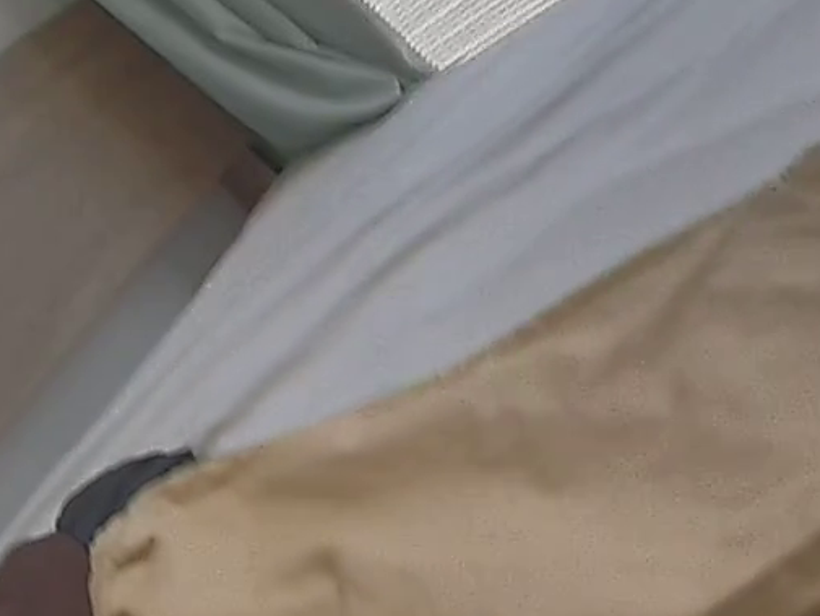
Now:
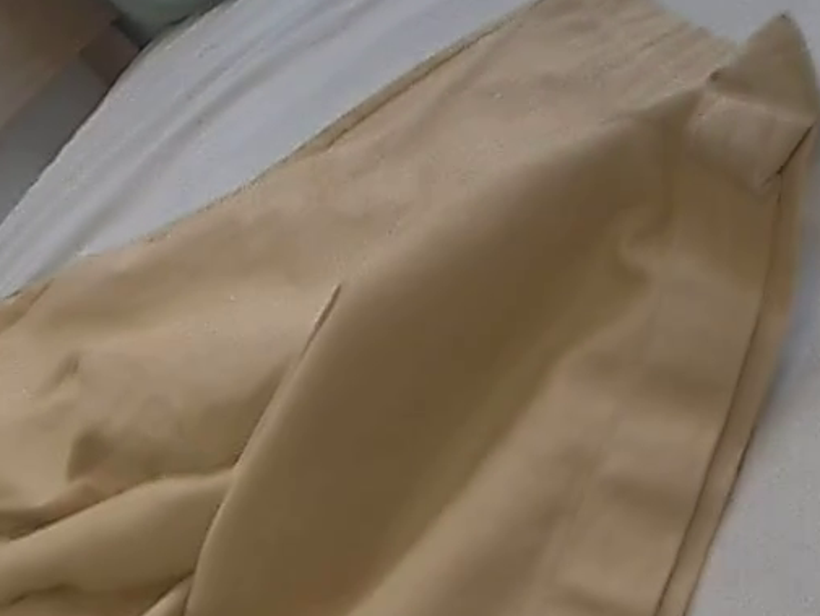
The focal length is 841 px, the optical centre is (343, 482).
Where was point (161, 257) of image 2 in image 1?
[388, 442]
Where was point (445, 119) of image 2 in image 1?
[682, 324]
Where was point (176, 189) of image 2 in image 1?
[367, 349]
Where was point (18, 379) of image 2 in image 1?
[244, 553]
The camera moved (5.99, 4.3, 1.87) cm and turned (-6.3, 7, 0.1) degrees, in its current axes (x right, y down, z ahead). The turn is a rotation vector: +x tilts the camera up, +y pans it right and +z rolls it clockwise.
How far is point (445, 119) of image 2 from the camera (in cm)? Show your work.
Same point in image 1: (682, 324)
Lens distortion: too large to triangulate
Depth by eye ≈ 32.6 cm
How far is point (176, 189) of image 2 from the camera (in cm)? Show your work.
Same point in image 1: (367, 349)
Lens distortion: too large to triangulate
Depth by eye ≈ 54.7 cm
